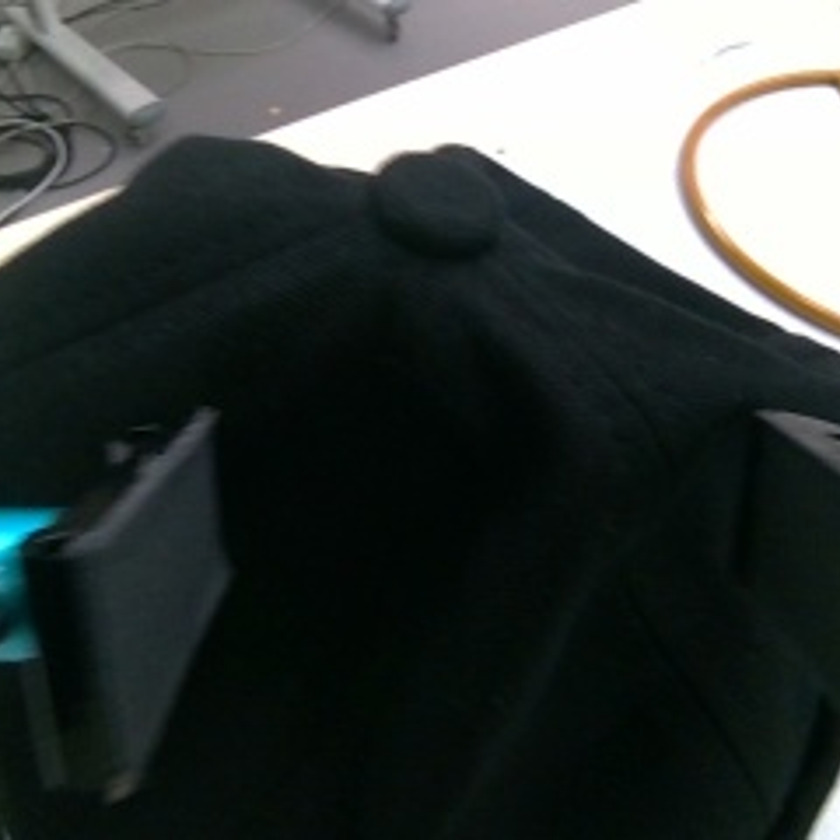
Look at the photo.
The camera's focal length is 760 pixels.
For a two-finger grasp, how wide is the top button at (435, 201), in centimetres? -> Somewhere near 1.6 cm.
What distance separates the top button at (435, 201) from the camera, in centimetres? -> 8.9 cm.
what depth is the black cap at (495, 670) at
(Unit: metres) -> Depth: 0.091 m.
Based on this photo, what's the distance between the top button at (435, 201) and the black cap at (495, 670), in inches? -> Approximately 2.2 in.
